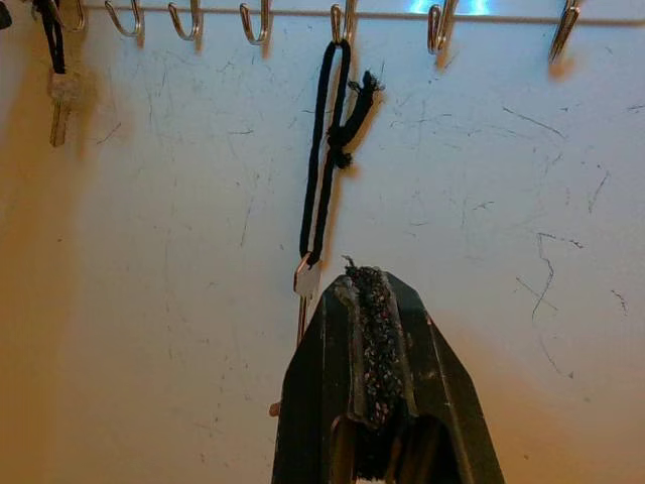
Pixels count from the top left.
> Depth of the spot at column 357, row 400 from the viewer?
0.069 m
> Which is more close to camera, the spot at column 59, row 65 or the spot at column 452, row 380?
the spot at column 452, row 380
> Kindly provide the distance between the spot at column 337, row 366 and the spot at column 145, row 296.
0.190 m
> Along the viewing direction, how far away is the spot at column 382, row 126?
0.162 m
> Length of the straight line joining the spot at column 59, row 65 and the spot at column 382, row 126?
0.186 m
